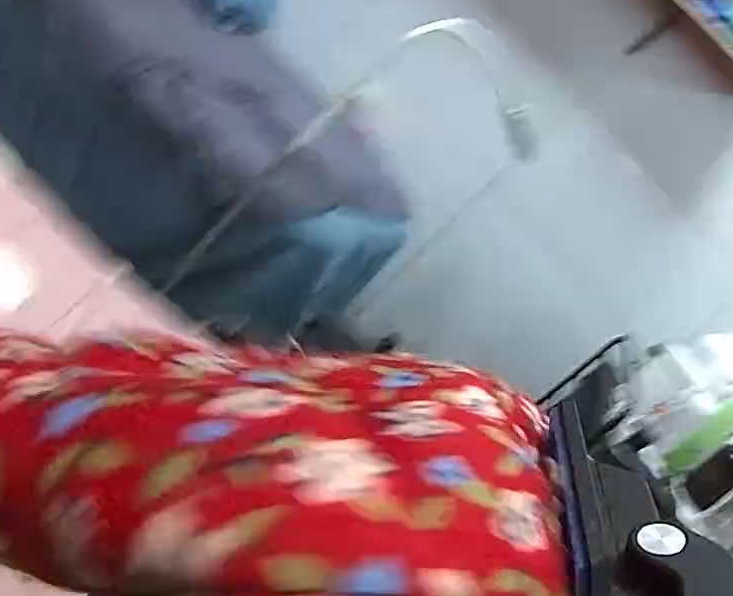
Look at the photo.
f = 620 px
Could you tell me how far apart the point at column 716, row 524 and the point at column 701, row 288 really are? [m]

0.62 m.

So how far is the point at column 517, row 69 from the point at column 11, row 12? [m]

1.18 m.

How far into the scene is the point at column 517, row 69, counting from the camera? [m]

1.41 m.

